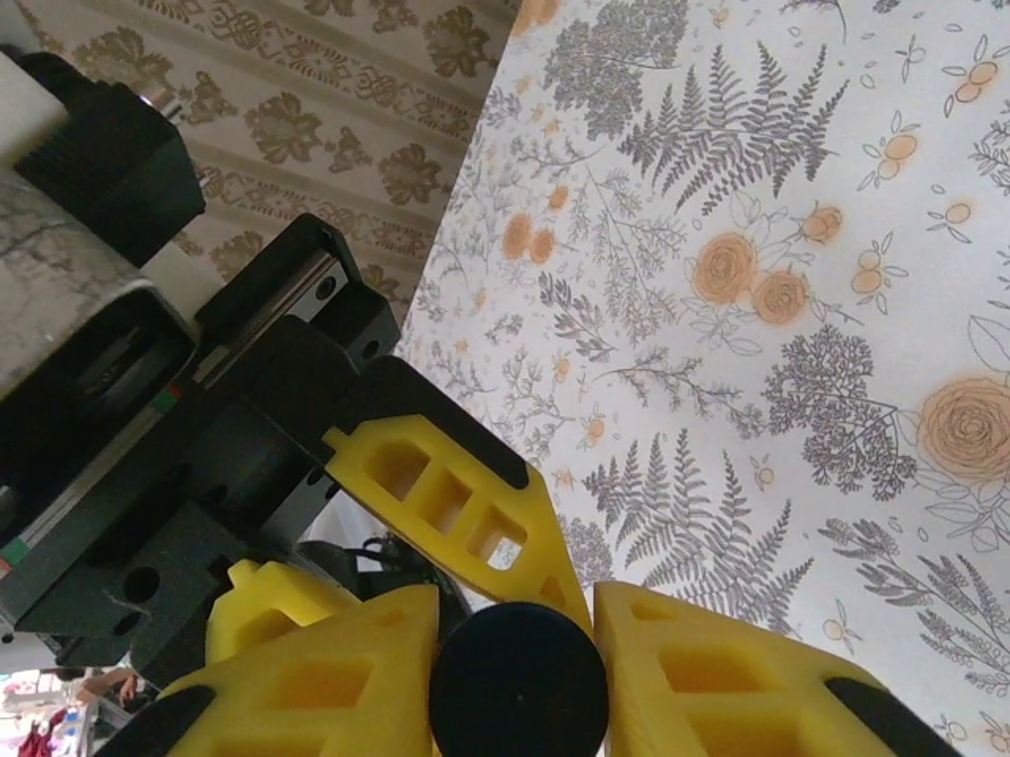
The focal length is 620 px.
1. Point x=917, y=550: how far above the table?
It's 0mm up.
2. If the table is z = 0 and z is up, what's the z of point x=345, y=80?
It's 111mm up.
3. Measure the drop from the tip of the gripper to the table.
I'd estimate 225mm.
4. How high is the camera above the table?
The camera is at 285mm.
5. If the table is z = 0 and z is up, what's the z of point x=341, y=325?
It's 234mm up.
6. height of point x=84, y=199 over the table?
Its height is 287mm.
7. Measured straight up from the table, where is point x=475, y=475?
Its height is 218mm.
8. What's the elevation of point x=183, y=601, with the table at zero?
Its height is 264mm.
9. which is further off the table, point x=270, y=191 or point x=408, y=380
Point x=408, y=380 is higher.
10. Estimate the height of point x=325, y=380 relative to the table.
It's 245mm up.
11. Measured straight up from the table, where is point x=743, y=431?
It's 0mm up.
